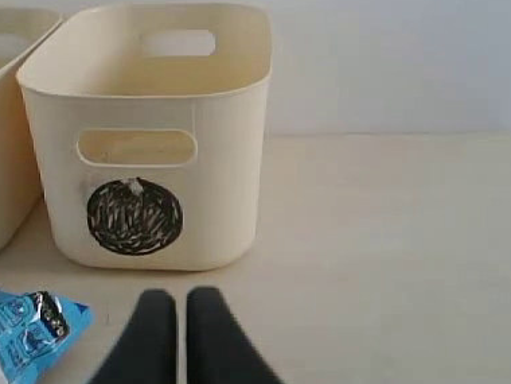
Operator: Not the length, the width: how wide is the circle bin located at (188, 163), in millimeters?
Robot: 157 millimetres
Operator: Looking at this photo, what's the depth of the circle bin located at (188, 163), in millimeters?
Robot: 435 millimetres
